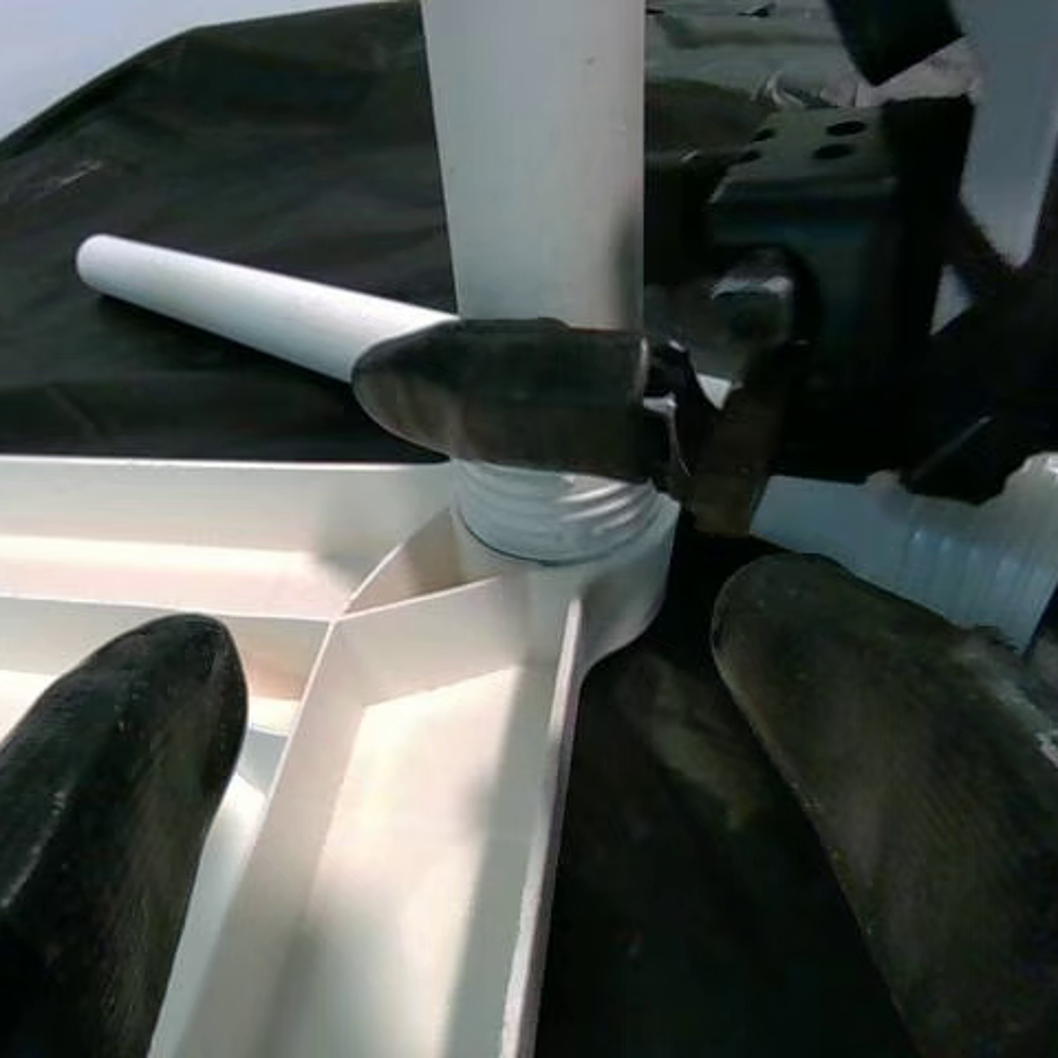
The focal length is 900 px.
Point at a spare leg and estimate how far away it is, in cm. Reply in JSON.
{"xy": [245, 309], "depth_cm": 31.6}
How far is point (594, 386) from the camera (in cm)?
13.4
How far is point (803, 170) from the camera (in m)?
0.128
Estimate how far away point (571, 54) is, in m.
0.142
